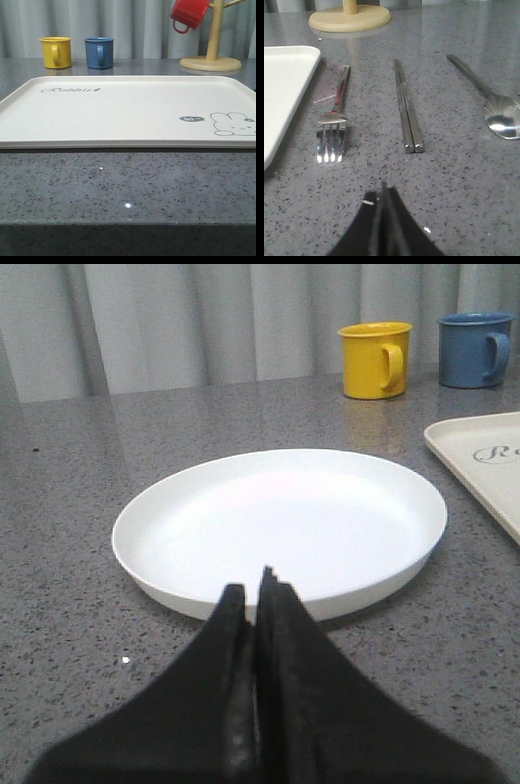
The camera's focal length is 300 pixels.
* **forward distance from fingertips along the tool axis to the fork at (334, 116):** 5.5 inches.
* **gripper lateral delta to the fork at (334, 116):** 1.5 inches to the left.
